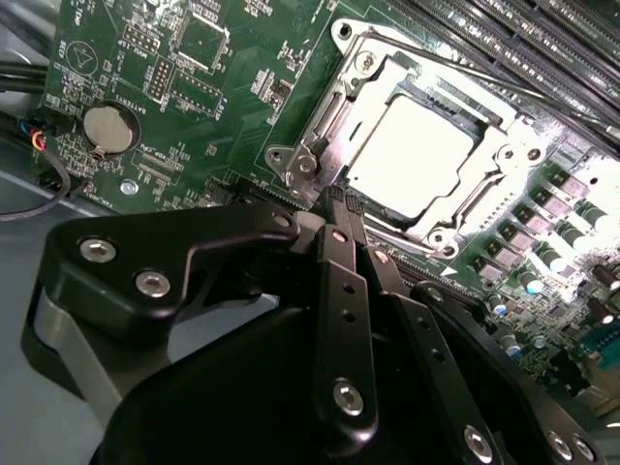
From where the picture was taken, the spot at pixel (455,400) is about 7.4 centimeters away.
From the cpu cover @ (511,154) to the small metal lever hook @ (289,177) it is 9.3 centimeters.
Of the two, the spot at pixel (342,206) and the spot at pixel (147,252), the one nearest the camera is the spot at pixel (147,252).
In this image, the spot at pixel (126,40) is behind the spot at pixel (246,223) by roughly 4.2 centimeters.
The estimated depth of the small metal lever hook @ (289,177) from the camera is 16.6 centimeters.
